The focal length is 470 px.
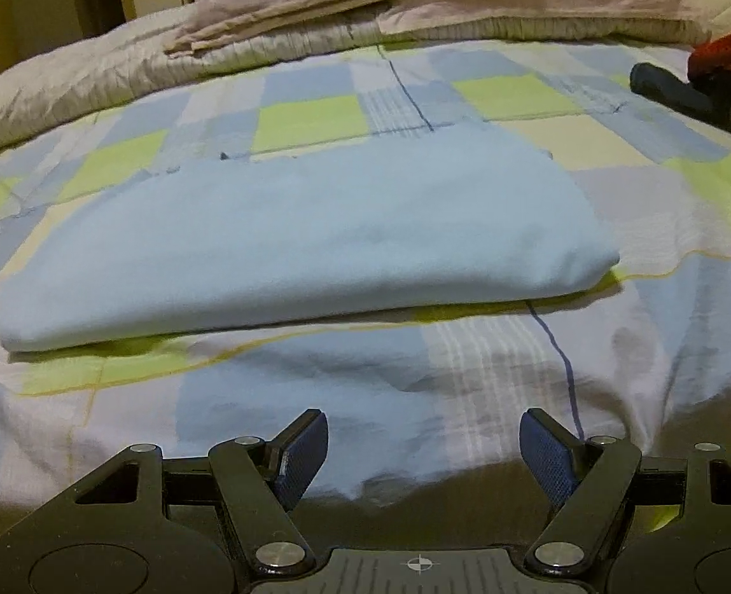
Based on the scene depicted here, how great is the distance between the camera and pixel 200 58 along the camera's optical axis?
2.625ft

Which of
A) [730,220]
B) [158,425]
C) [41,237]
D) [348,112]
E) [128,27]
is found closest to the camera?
[158,425]

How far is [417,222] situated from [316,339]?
10.4 cm

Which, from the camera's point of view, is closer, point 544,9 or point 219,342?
point 219,342

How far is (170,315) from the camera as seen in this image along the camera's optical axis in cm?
28.1

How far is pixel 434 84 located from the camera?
65.9cm

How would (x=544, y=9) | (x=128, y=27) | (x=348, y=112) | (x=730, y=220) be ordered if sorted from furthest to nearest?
1. (x=128, y=27)
2. (x=544, y=9)
3. (x=348, y=112)
4. (x=730, y=220)

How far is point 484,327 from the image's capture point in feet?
0.86

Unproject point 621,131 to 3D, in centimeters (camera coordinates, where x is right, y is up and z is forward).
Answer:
(30.9, 20.5, 48.8)

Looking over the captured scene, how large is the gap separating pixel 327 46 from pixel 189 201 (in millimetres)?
628

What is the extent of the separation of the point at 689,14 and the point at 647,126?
0.63 m

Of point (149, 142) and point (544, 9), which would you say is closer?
point (149, 142)

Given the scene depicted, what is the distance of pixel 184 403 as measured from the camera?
0.829ft

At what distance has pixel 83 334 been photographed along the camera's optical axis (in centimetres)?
28.7

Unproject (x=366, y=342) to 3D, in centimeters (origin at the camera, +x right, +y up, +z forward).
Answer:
(0.0, -2.5, 26.0)

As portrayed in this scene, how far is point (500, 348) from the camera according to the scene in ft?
0.80

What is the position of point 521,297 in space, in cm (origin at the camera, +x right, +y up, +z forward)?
(9.2, -0.1, 26.9)

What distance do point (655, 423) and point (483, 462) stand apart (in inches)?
3.86

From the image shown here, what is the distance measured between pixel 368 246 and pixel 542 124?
1.179ft

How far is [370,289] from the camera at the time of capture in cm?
27.2

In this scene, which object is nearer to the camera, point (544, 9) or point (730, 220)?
point (730, 220)

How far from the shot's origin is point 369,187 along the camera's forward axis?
351 mm

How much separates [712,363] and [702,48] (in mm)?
564
